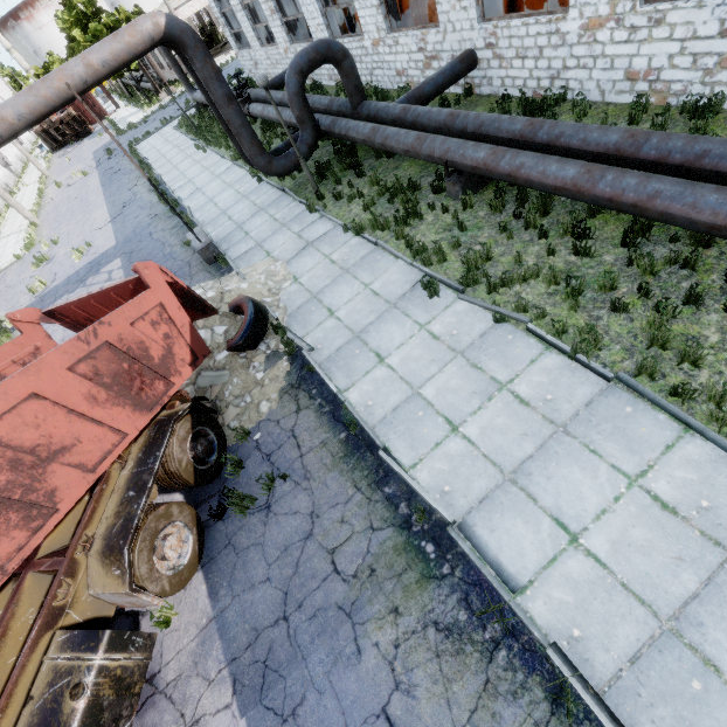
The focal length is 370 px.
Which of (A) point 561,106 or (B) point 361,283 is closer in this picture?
(B) point 361,283

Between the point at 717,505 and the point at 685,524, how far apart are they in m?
0.40

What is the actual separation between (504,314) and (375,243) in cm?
413

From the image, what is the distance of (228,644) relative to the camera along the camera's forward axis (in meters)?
5.11

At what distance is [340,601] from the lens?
4901 mm

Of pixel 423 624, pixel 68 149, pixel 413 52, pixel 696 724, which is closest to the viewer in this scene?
pixel 696 724

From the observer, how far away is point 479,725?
3765 mm

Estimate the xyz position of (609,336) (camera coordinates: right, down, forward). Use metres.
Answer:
(3.72, -0.41, 5.65)

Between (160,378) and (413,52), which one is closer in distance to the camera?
(160,378)

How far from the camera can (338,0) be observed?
20743mm

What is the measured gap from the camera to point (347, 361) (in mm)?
7349

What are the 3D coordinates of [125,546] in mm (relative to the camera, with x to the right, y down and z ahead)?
(-3067, 2360, 4841)

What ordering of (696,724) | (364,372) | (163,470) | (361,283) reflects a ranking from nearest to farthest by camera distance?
(696,724) → (163,470) → (364,372) → (361,283)

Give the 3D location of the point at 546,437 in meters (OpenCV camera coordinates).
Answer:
(2.51, 1.02, 5.13)

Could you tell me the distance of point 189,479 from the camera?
6.07 m

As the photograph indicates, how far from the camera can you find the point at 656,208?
17.6ft

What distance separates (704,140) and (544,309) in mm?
3220

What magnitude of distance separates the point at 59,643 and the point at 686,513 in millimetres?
7263

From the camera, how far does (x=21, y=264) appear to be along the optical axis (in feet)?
68.5

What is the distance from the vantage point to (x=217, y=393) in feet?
25.9

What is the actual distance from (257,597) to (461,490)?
326cm

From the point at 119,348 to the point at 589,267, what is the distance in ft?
24.9
